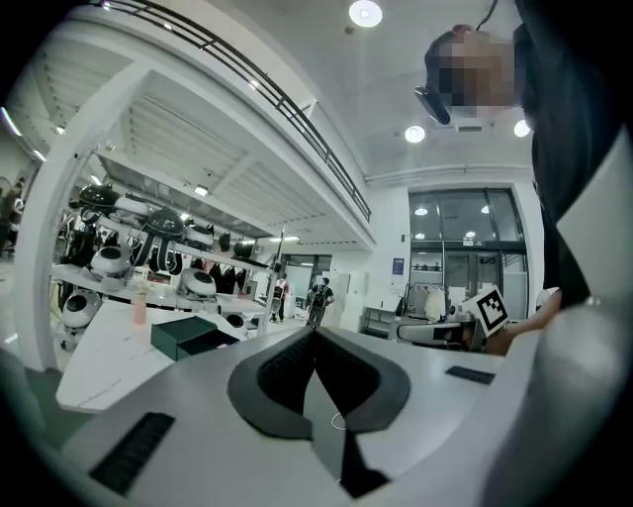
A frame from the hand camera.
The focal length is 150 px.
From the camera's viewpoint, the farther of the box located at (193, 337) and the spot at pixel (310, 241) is the spot at pixel (310, 241).
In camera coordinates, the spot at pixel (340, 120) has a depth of 2.86 metres.
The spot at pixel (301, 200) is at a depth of 2.80 metres.
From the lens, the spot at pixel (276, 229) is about 4.24 metres away.
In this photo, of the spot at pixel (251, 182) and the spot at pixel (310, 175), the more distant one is the spot at pixel (251, 182).
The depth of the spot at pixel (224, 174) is 2.21 metres.
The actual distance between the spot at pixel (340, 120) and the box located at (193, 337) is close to 4.43 metres.
